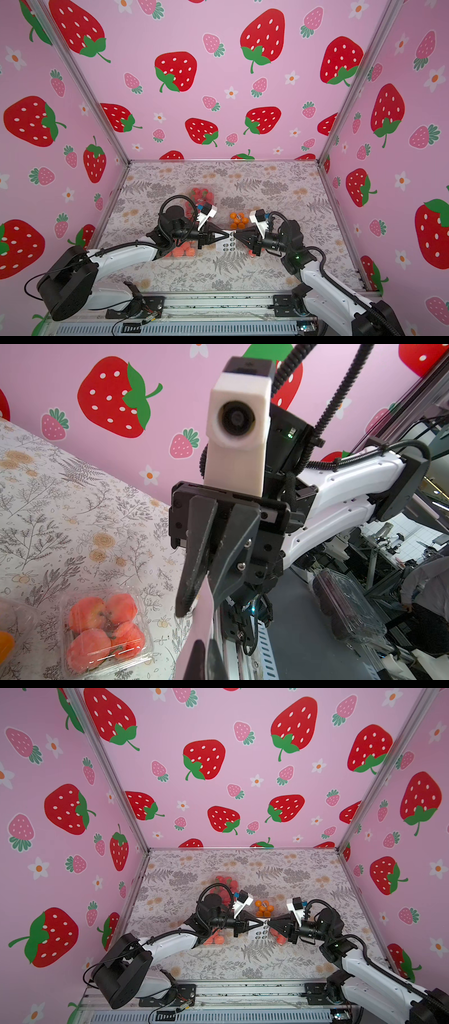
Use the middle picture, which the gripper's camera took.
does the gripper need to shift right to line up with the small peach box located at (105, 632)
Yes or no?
no
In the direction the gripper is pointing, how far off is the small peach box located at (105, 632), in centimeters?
Around 10.0 centimeters to go.
